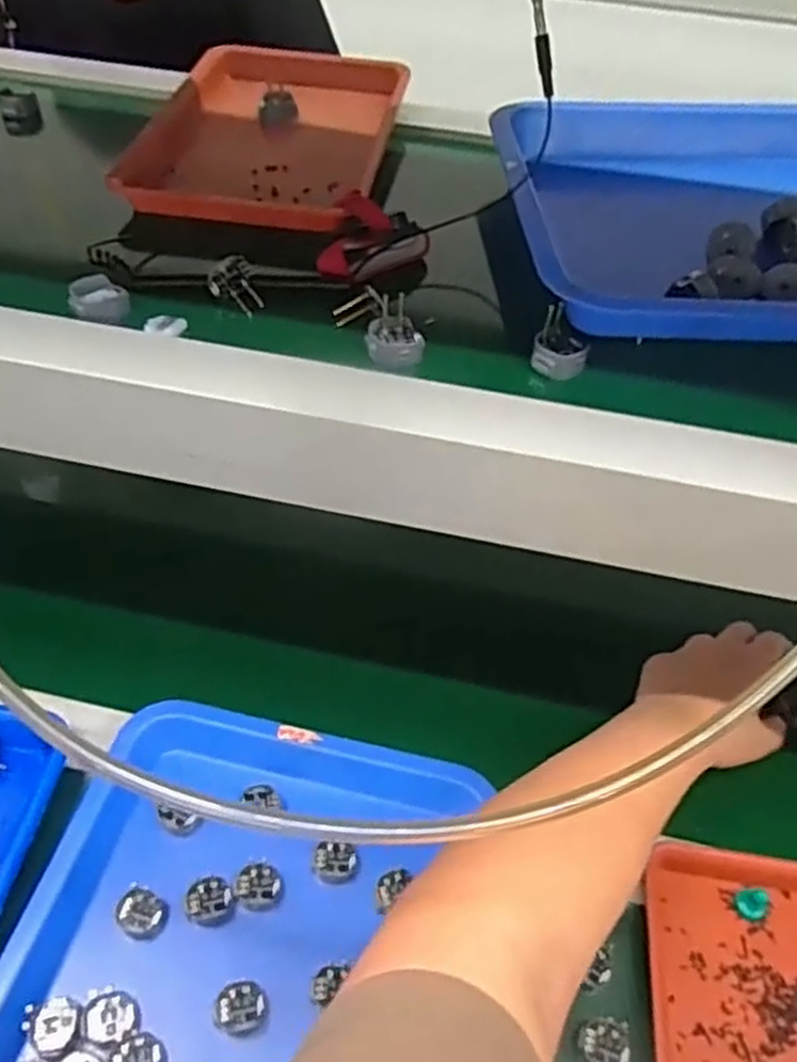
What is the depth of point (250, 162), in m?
0.542
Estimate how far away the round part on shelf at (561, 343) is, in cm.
39.1
